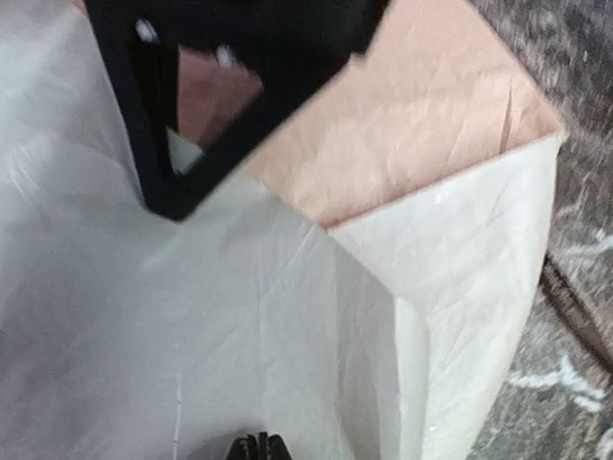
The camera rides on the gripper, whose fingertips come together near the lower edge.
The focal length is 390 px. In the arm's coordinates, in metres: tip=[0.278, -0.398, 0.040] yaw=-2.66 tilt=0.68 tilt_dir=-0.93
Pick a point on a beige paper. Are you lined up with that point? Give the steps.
Beige paper: pixel (236, 311)
Where the gripper would land if lowered straight down: (268, 428)
Error right in the picture ≈ -0.011 m
Error up in the picture ≈ 0.040 m
Picture right, in the arm's axes = (cos(yaw), sin(yaw)) = (cos(-2.66), sin(-2.66)) = (-0.886, -0.463)
Picture up, in the arm's axes = (-sin(yaw), cos(yaw)) = (0.463, -0.886)
Move = error right * picture right + error up * picture up = -0.011 * (-0.886, -0.463) + 0.040 * (0.463, -0.886) = (0.028, -0.030) m
Target = tip + move = (0.278, -0.398) + (0.028, -0.030) = (0.306, -0.428) m
Distance to move = sqrt(0.028^2 + (-0.030)^2) = 0.041 m
Lined up (within 0.02 m)? 0.041 >= 0.02, so no
